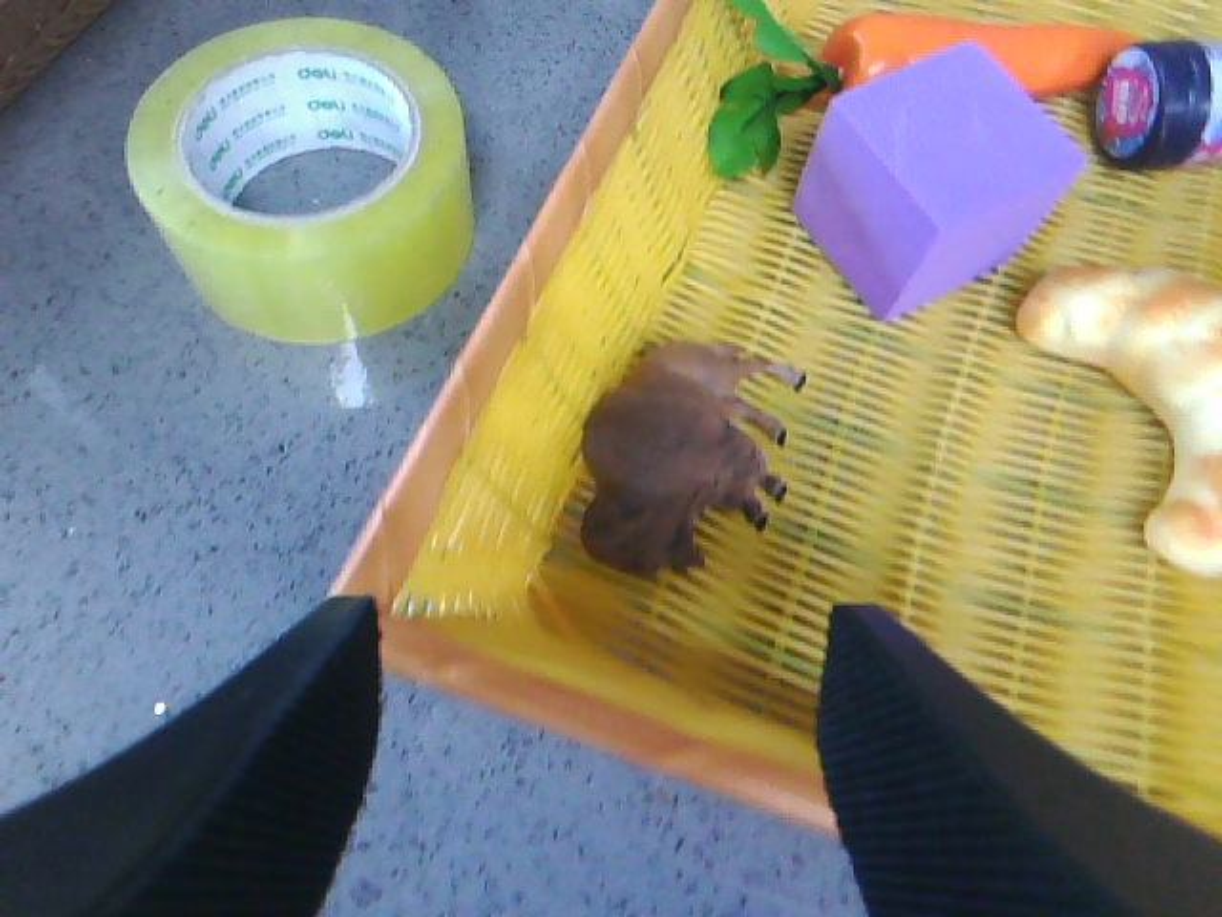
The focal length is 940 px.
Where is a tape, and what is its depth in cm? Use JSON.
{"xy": [264, 94], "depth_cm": 34.2}
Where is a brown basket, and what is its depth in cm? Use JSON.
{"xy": [31, 37], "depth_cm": 36.8}
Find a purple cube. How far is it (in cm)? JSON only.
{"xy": [940, 167], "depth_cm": 29.6}
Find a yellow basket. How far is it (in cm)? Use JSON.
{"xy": [974, 476], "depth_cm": 30.8}
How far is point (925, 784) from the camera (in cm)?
8.7
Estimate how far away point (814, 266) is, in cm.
34.7
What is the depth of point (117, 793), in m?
0.071
